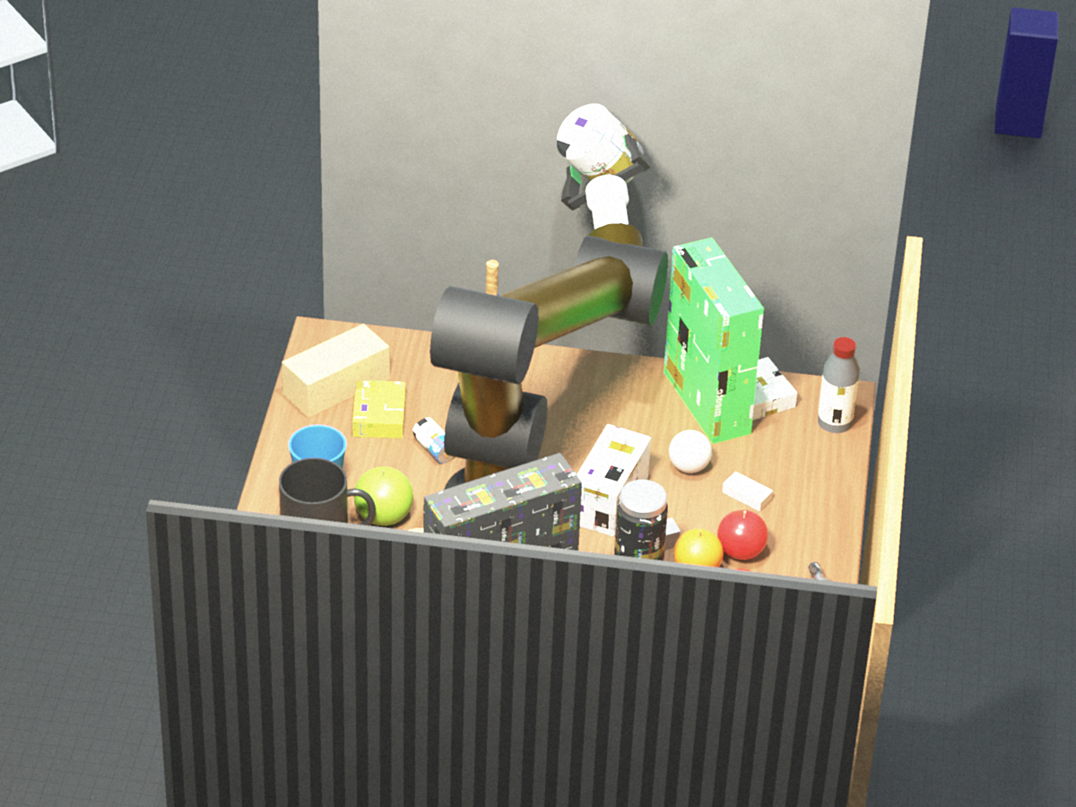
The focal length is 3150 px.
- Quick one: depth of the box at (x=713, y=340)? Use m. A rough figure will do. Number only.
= 4.2
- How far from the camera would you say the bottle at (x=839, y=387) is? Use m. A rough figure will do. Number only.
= 4.2
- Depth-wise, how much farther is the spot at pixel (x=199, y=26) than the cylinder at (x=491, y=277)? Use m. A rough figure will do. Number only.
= 2.2
